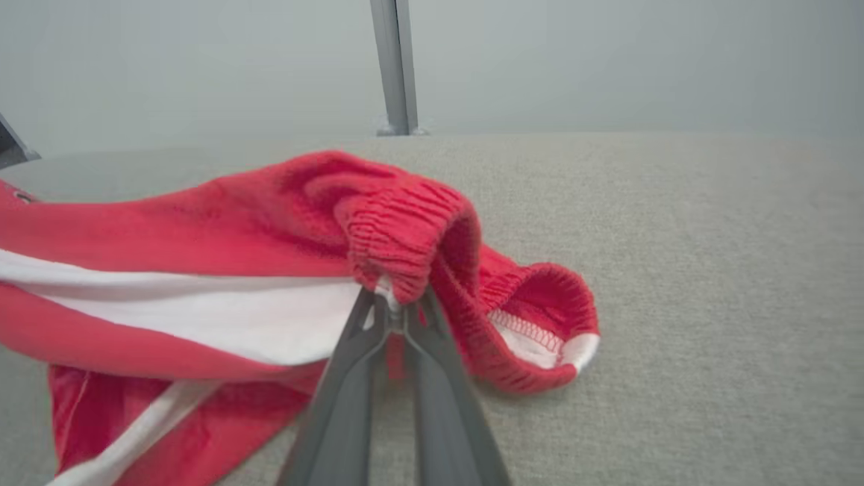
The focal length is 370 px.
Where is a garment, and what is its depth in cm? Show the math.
Location: (174, 294)
Edges: (249, 172), (262, 443)
Size in pixels = √((262 − 249)² + (443 − 172)²) = 271 px
Actual size ≈ 10.7 cm
Depth = focal length × actual size ÷ size in pixels = 370 × 10.7 ÷ 271 = 14.6 cm
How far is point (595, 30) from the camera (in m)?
0.504
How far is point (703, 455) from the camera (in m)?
0.124
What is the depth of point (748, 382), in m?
0.139
